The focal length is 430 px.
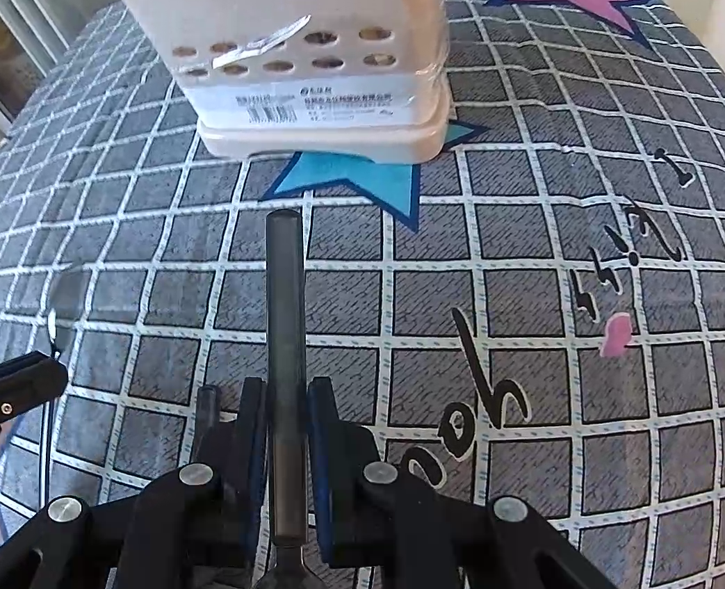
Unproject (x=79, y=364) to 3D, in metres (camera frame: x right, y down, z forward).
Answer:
(-0.155, 0.041, 0.198)

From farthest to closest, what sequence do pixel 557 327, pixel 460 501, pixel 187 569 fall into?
1. pixel 557 327
2. pixel 460 501
3. pixel 187 569

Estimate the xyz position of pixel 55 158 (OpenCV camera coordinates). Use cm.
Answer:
(-26.4, -12.1, 29.0)

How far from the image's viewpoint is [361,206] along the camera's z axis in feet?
0.731

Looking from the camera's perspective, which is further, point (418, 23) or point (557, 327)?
point (557, 327)

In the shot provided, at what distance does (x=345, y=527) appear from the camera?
0.235 ft

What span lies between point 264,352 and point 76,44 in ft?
1.818

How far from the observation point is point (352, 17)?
155 mm

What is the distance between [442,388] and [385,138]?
13.1 centimetres

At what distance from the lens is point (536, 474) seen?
0.155 metres

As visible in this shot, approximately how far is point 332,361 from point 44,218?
0.252 metres

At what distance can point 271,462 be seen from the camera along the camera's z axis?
117 millimetres

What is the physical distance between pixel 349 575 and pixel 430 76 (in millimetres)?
223

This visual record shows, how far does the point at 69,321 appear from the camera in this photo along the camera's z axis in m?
0.211

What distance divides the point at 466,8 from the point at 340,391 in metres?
0.331

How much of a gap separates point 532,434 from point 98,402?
0.209 m

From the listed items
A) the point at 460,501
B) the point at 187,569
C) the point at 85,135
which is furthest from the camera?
the point at 85,135

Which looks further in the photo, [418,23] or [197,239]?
[197,239]

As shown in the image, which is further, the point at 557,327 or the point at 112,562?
the point at 557,327

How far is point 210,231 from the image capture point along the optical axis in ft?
0.746

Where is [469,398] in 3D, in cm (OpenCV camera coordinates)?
(4.6, 4.3, 17.4)

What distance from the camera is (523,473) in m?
0.156

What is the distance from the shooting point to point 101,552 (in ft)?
0.189
